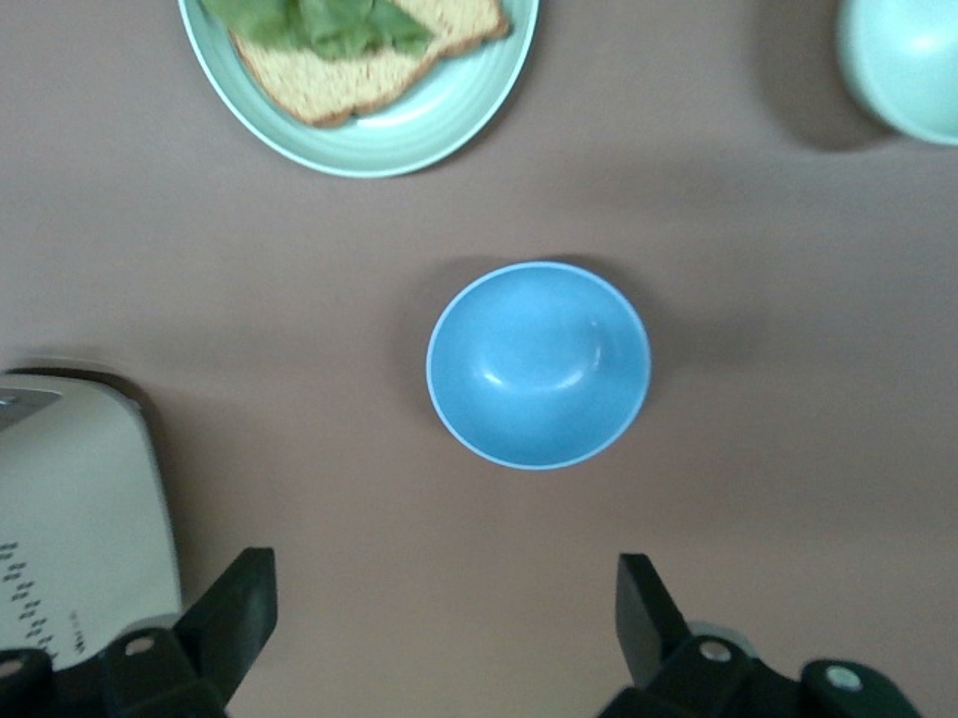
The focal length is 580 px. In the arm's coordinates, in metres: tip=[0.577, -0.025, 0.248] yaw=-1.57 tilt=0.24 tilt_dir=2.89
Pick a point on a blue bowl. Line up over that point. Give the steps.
Blue bowl: at (536, 358)
Going straight down, the gripper lands at: (488, 346)
Offset right in the picture: about 0.033 m
Offset up in the picture: about -0.009 m
Picture right, in the arm's axes = (cos(yaw), sin(yaw)) = (cos(-1.57), sin(-1.57)) = (0.001, -1.000)
Picture up, in the arm's axes = (-sin(yaw), cos(yaw)) = (1.000, 0.001)
Move = offset right * picture right + offset up * picture up = 0.033 * (0.001, -1.000) + (-0.009) * (1.000, 0.001) = (-0.009, -0.033) m
New position = tip + move = (0.577, -0.025) + (-0.009, -0.033) = (0.568, -0.058) m
Distance to move = sqrt((-0.009)^2 + (-0.033)^2) = 0.034 m
Lined up before the move (within 0.02 m)? 0.034 >= 0.02, so no
